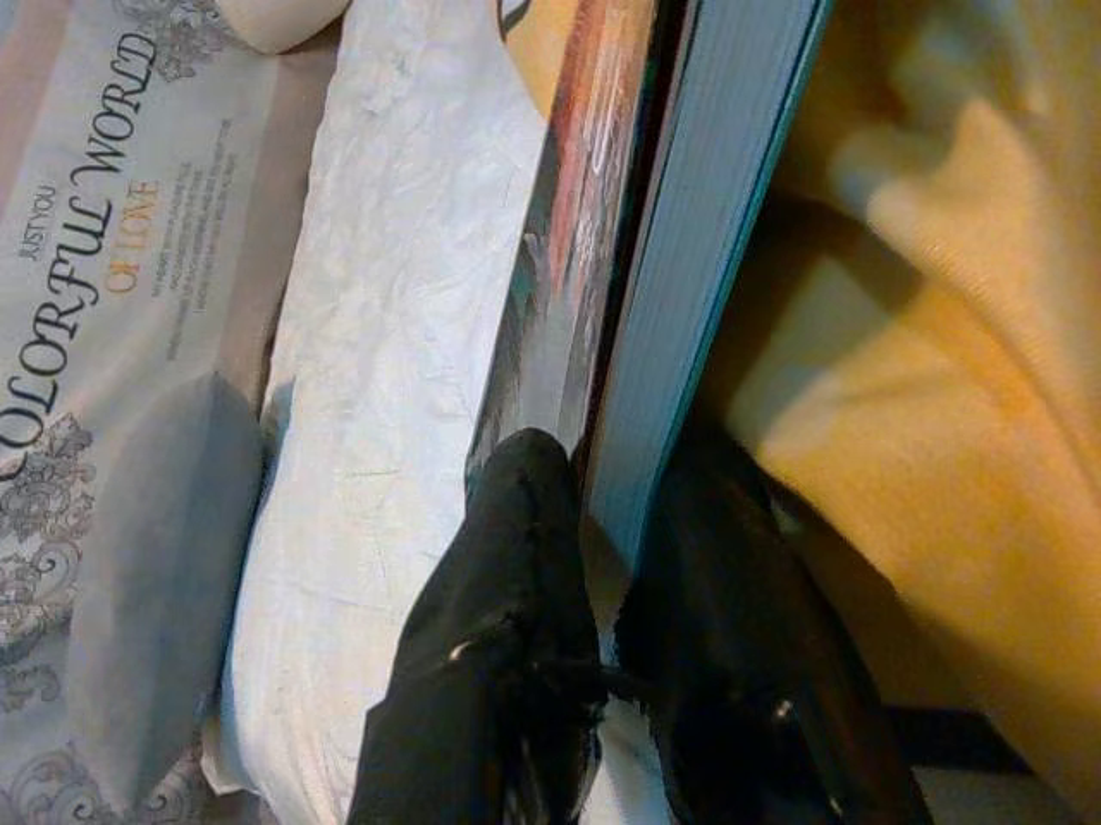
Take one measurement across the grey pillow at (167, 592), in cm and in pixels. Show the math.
Actual size ≈ 14.4 cm
Edges: (84, 575), (232, 606)
Size in pixels = √((232 - 84)² + (606 - 575)²) = 151 px
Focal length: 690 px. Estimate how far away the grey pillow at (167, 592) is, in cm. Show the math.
Distance from the camera = focal length · actual size / size in pixels = 690 · 14.4 / 151 = 65.8 cm
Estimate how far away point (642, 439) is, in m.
0.07
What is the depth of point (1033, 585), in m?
0.07
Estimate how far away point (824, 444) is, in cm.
7.6
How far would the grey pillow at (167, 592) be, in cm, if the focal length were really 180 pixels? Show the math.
Distance from the camera = focal length · actual size / size in pixels = 180 · 14.4 / 151 = 17.2 cm
